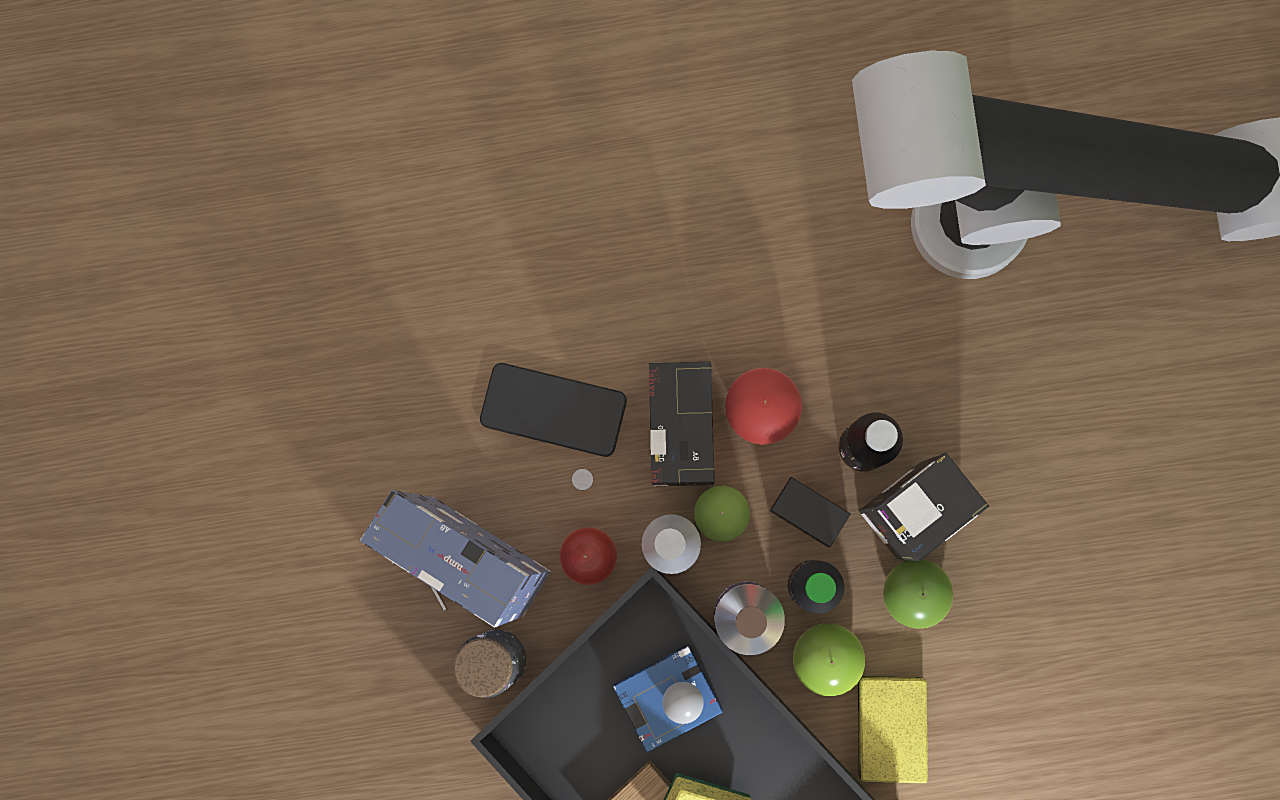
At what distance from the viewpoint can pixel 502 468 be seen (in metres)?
1.532

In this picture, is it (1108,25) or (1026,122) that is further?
(1108,25)

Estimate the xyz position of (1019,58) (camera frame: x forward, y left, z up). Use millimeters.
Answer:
(1554, -426, 383)

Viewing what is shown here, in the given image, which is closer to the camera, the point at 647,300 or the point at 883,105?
the point at 883,105

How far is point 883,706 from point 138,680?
81.2 centimetres

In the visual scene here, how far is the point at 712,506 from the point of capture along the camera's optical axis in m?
1.464

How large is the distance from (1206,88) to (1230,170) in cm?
24.4

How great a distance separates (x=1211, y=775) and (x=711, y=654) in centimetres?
54.1

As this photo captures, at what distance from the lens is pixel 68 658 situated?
1.532 meters

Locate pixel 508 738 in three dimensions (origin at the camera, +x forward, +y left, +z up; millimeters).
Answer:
(1498, 142, -366)

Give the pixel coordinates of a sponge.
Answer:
(892, 729)

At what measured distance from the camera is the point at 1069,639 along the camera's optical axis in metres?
1.485

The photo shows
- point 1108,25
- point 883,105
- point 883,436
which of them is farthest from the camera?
point 1108,25

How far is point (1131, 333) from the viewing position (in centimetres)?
151.6

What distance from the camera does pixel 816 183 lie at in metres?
1.549

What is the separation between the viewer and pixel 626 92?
5.152 ft

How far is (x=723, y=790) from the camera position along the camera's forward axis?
1443mm

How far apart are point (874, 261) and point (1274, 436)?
0.469 m
